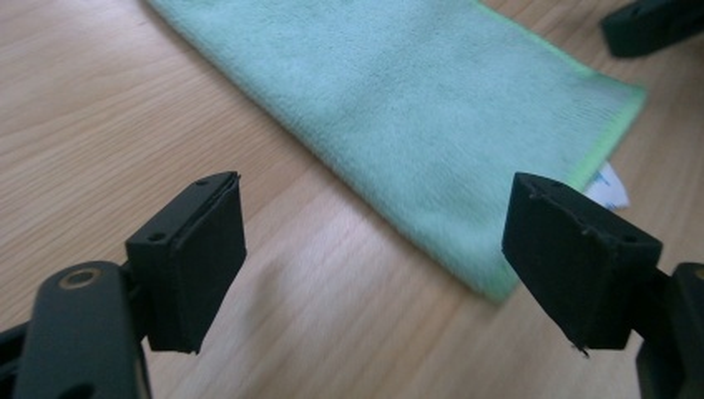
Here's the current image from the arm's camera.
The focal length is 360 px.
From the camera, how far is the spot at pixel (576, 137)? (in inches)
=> 5.8 inches
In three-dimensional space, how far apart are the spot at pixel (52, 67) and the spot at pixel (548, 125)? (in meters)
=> 0.223 meters
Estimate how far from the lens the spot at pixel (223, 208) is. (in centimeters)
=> 8.6 centimeters
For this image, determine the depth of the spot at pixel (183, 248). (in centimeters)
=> 6.9 centimeters
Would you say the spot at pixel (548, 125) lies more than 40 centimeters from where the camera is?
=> no
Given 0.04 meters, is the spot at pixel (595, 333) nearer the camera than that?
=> no
